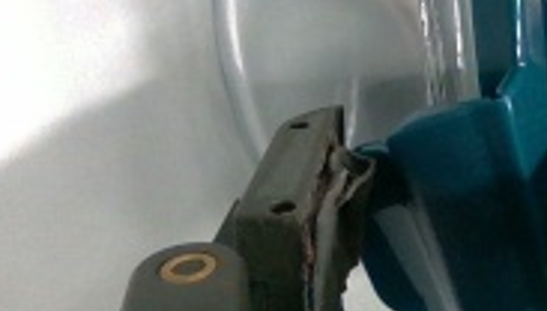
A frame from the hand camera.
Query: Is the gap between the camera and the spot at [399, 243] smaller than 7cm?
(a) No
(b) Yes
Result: a
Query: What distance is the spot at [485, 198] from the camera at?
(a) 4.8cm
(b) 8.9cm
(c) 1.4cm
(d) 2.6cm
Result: b
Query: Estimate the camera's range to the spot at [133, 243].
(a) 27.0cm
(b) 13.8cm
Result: b
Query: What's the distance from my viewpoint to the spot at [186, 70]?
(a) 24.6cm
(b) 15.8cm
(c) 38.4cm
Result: b
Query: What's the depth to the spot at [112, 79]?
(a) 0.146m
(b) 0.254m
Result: a
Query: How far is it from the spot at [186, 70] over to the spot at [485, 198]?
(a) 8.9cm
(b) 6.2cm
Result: a
